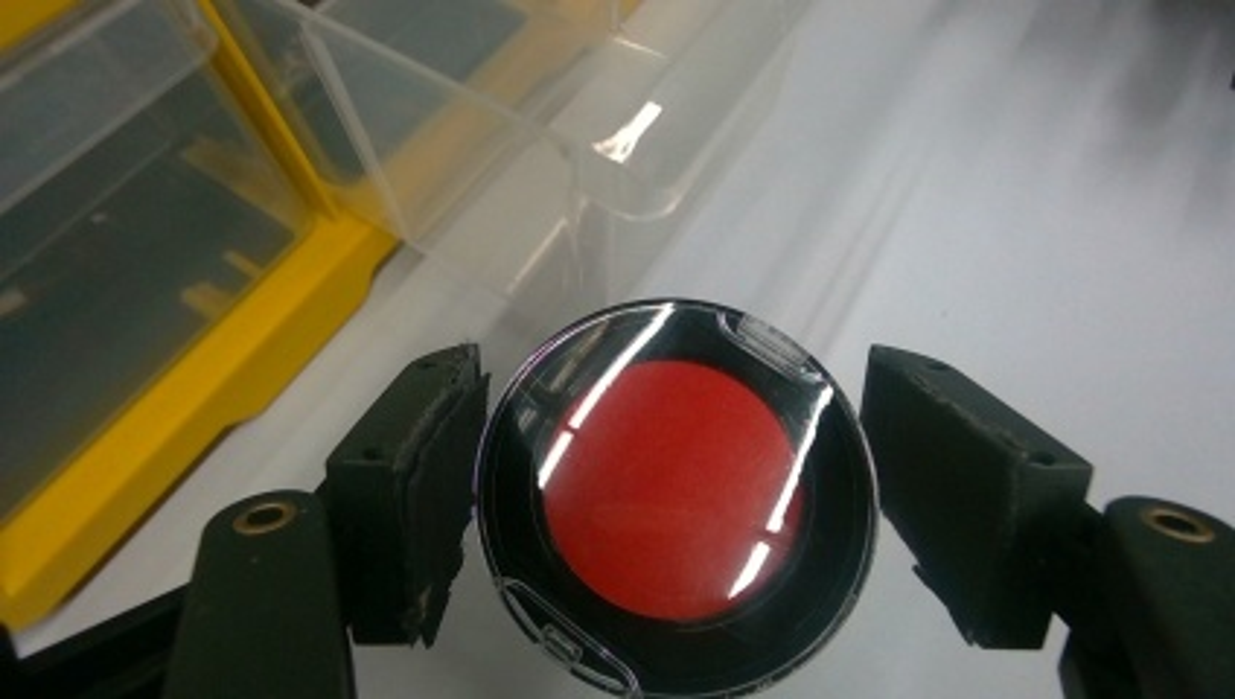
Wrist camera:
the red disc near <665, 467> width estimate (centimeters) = 3.3
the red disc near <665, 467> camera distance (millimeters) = 83
